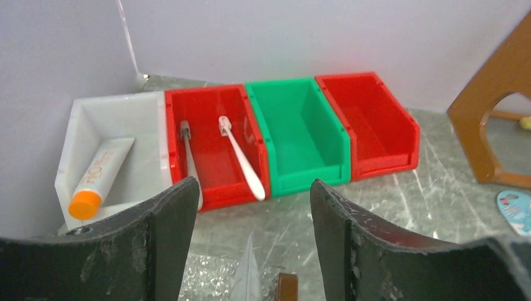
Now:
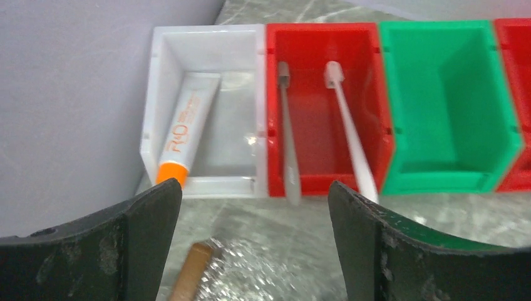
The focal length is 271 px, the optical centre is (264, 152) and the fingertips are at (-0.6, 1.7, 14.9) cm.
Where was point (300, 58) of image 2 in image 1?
[197, 118]
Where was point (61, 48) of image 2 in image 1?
out of view
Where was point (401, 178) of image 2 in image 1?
[281, 178]
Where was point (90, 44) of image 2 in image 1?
[15, 99]
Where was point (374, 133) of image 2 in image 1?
[254, 148]
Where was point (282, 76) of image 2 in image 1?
[184, 128]
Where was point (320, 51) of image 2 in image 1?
[212, 112]
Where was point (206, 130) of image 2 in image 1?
[122, 175]
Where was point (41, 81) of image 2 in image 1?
out of view
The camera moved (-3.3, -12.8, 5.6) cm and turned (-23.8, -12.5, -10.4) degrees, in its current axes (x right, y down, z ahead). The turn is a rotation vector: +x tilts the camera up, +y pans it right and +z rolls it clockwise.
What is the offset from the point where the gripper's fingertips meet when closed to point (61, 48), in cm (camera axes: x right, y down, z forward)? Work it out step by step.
In image 1: out of view, so can't triangulate
Depth by eye: about 19.8 cm
Right of the camera: about -15.1 cm
Down from the camera: about -7.7 cm
Offset = (right, down, depth) - fingertips = (-15.1, -7.7, 19.8) - (-0.6, 1.7, 14.9) = (-14.5, -9.4, 4.9) cm
Would closing now pinch that exact spot? no
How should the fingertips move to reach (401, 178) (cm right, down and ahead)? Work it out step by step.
In image 1: (281, 178)
Lens distortion: small
Without the rotation = (281, 178) rotated by (23.8, 12.5, 10.4) degrees = (350, 70)
Shift in y = 70 - 178 = -108 px
Pixels from centre = 70 - 152 = -82 px
Depth = (focal length * move down - pixels from centre * move ahead) / shift = (271 * (-12.8) - (-82) * 5.6) / (-108) = (-3468.8 - (-459.2)) / (-108) = -3009.6 / (-108) = 27.9 cm
Right of the camera = (x - centre x) * depth / focal length = (401 - 264) * 27.9 / 271 = 14.1 cm
Down from the camera = (y - centre y) * depth / focal length = (178 - 152) * 27.9 / 271 = 2.7 cm
Offset = (right, down, depth) - fingertips = (14.1, 2.7, 27.9) - (-0.6, 1.7, 14.9) = (14.7, 1.0, 13.0) cm
Would closing now pinch that exact spot? no
